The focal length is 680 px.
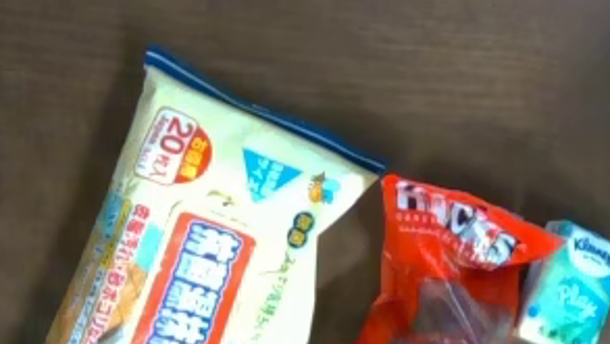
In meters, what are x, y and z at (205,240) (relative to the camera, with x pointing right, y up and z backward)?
(-0.050, -0.036, -0.363)

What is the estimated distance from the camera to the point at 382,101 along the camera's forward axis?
0.413m

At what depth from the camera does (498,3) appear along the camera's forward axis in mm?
426

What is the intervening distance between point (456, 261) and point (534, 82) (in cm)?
13.7

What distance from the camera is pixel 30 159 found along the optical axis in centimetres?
39.5

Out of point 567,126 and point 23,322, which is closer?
point 23,322

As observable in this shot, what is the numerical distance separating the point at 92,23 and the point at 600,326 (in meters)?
0.338

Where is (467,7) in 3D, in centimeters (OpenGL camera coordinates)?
(10.3, 10.3, -42.4)

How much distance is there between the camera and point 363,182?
1.229ft

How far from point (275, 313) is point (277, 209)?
0.185ft

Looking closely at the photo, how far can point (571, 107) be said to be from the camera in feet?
1.382

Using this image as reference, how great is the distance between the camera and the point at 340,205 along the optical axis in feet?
1.216

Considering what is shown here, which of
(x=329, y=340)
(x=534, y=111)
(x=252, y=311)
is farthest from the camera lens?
(x=534, y=111)

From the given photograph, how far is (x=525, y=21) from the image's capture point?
426mm

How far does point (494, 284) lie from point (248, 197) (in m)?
0.145

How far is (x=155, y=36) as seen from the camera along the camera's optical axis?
0.408 m

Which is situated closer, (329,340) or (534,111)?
(329,340)

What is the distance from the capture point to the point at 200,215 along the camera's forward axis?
1.192 ft

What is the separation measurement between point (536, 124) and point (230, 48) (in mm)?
191

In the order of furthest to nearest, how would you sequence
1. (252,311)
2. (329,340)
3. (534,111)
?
(534,111) > (329,340) > (252,311)

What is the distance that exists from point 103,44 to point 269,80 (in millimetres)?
91

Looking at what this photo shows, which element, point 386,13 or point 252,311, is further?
point 386,13

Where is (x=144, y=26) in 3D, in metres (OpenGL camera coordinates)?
(-0.086, 0.080, -0.409)
